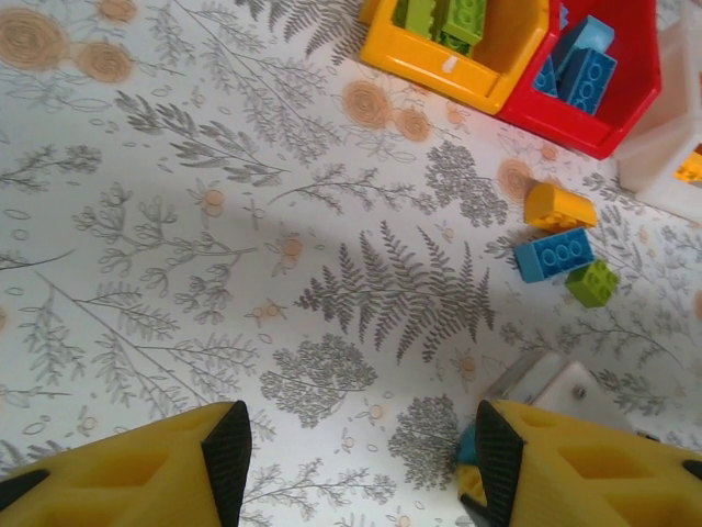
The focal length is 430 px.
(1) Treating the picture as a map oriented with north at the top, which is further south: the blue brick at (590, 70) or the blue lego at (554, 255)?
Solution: The blue lego.
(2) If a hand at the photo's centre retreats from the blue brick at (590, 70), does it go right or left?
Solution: Left.
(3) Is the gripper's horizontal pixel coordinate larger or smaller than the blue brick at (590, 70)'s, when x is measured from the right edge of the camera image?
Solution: Larger.
